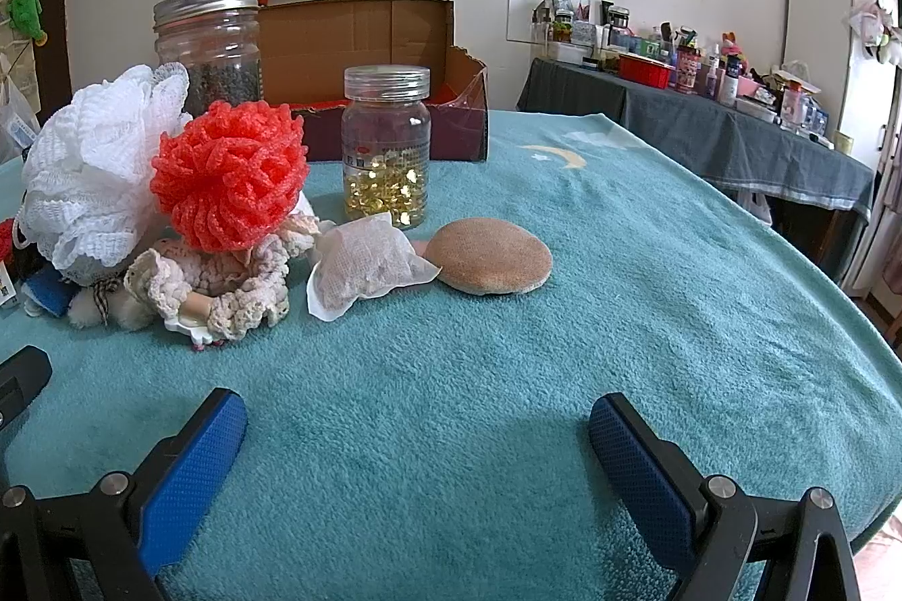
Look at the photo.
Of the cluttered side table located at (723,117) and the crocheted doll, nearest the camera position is the crocheted doll.
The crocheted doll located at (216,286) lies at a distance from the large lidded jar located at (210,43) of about 5 in.
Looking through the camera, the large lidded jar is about 6 in away.
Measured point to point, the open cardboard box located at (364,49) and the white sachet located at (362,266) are 17 in apart.
